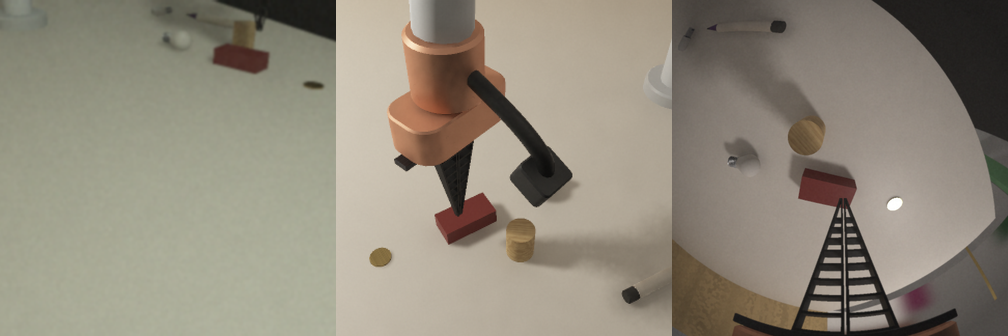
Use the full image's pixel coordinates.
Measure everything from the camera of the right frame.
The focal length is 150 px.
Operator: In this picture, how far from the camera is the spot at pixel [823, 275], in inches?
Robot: ~12.1 in
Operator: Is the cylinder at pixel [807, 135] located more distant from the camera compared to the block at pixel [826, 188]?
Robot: no
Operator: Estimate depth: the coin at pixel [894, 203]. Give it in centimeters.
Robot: ~20.8 cm
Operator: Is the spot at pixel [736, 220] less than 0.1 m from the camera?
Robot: no
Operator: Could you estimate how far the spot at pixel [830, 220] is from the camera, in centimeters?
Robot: ~21.9 cm
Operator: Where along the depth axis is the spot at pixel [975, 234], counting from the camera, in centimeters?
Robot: ~29.7 cm
